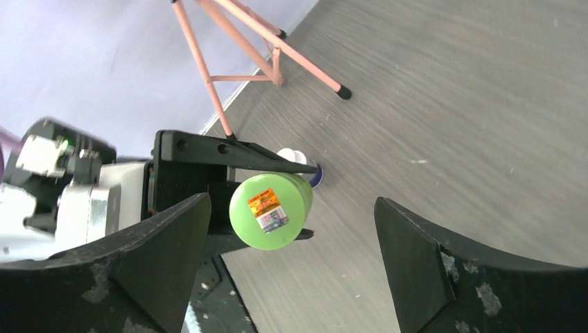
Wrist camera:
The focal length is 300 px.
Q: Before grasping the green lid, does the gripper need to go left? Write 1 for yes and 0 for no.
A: 1
